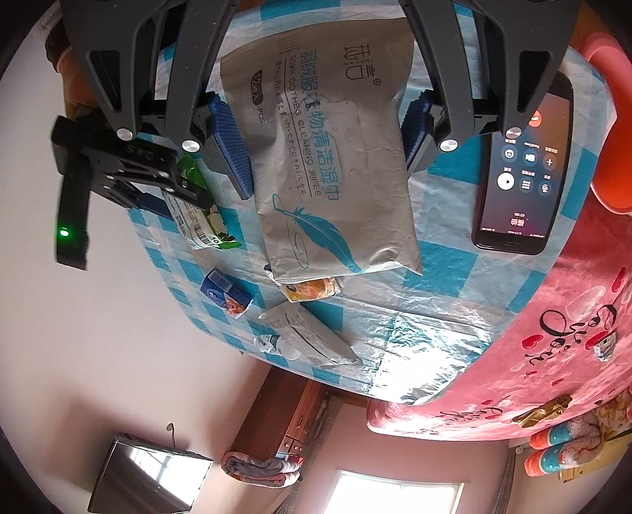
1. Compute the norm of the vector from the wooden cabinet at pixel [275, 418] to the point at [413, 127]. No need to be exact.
176 centimeters.
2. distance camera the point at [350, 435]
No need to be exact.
206 centimeters.
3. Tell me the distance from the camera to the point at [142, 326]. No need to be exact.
63 centimeters.
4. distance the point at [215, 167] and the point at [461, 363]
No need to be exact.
34 centimeters.
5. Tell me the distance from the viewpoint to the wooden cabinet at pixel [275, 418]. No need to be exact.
136 centimeters.
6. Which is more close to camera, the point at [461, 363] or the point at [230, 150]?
The point at [230, 150].
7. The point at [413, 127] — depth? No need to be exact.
8 centimeters.
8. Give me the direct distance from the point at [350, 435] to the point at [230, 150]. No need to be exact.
280 centimeters.
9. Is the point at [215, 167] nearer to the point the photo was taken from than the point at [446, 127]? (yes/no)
No.
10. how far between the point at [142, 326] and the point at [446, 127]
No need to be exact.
90 centimeters.
